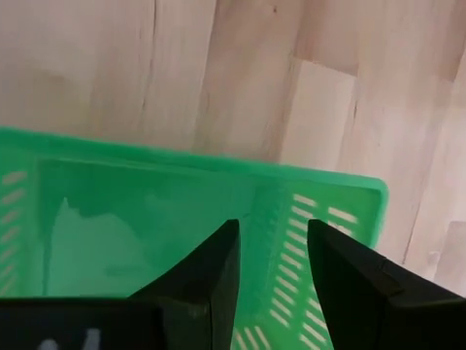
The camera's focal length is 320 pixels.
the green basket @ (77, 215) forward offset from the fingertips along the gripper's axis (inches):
0.9
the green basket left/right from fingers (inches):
left 3.3
